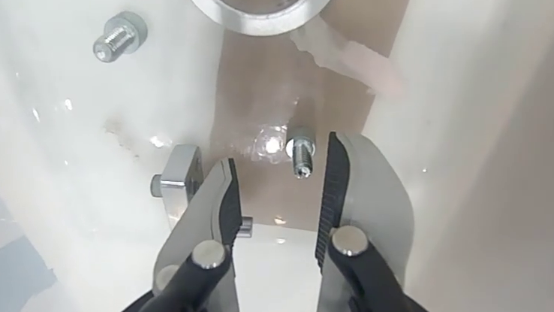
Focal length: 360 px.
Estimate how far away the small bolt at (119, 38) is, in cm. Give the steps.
Real size ~ 1.3 cm
Edge pixels: (105, 24), (132, 51)
Apparent size = sqrt((132 - 105)**2 + (51 - 24)**2) = 38 px
Depth = focal length * real size / apparent size = 360 * 1.3 / 38 = 12.3 cm
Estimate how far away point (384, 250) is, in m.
0.095
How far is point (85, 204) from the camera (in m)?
0.180
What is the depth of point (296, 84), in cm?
13.8
